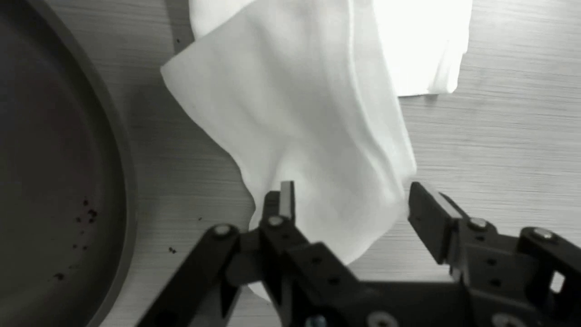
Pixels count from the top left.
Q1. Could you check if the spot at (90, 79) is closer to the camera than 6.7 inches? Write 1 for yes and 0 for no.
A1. 0

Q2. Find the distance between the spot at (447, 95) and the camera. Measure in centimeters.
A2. approx. 26.5 centimeters

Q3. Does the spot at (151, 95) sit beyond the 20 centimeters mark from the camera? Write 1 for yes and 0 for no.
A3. 1

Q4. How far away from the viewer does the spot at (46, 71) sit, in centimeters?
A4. approx. 22.3 centimeters

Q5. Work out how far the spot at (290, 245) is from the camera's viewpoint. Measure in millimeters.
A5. approx. 108 millimeters

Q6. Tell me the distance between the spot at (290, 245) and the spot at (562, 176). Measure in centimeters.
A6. approx. 30.9 centimeters

